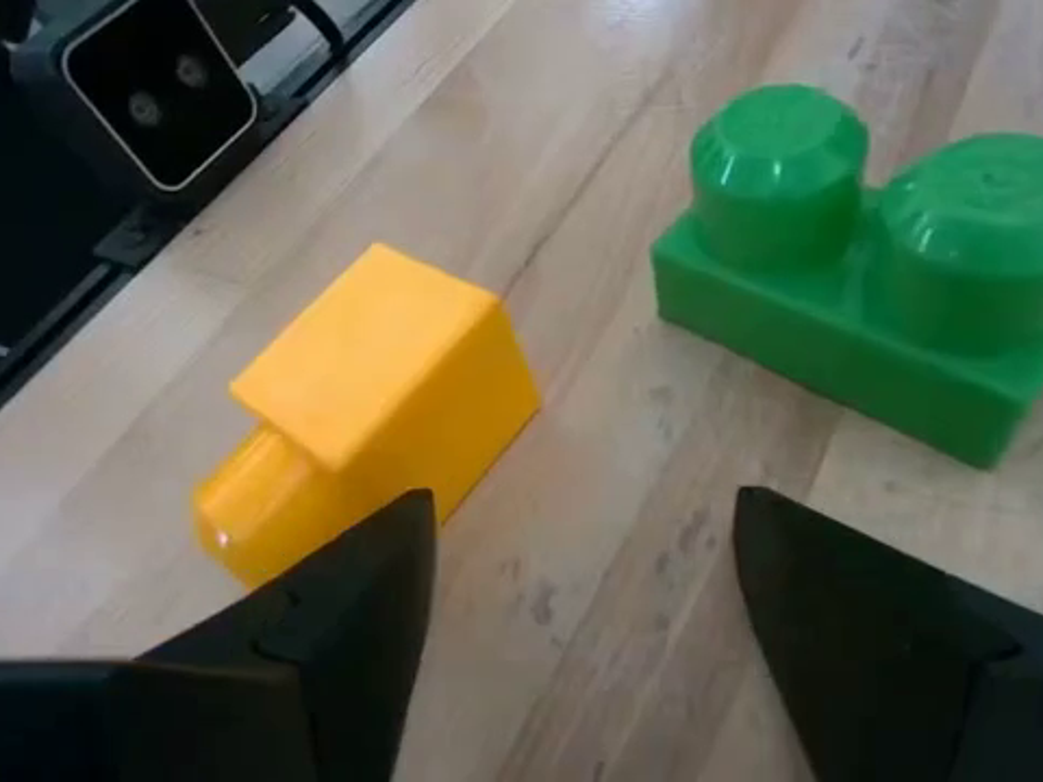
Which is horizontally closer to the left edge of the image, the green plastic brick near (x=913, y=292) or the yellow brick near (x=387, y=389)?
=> The yellow brick
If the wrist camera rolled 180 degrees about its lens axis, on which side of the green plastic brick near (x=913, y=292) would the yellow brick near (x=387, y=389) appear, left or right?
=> Right
